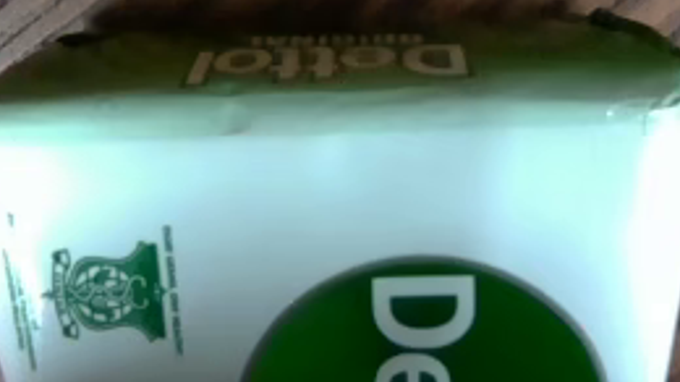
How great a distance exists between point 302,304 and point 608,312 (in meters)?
0.022

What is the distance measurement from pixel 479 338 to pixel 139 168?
0.027 m

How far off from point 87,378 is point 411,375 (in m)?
0.024

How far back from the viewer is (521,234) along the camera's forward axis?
0.059 meters

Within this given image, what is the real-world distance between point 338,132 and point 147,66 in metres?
0.018

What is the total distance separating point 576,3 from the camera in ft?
0.257

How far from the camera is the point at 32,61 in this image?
0.223 feet

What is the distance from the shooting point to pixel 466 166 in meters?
0.057

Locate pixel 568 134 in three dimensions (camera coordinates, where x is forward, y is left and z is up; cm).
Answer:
(5.6, -1.5, 0.4)

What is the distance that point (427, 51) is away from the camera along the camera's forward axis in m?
0.066

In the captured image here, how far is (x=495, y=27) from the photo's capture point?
0.075m

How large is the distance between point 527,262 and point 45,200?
34 millimetres

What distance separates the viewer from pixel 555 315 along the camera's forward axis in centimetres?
6.2

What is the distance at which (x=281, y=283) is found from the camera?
61 mm

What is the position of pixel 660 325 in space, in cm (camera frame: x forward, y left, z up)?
(6.3, -2.4, -1.0)

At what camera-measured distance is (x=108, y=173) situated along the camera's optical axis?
0.191 feet

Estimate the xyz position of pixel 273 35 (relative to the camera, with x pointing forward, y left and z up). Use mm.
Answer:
(75, 6, 14)
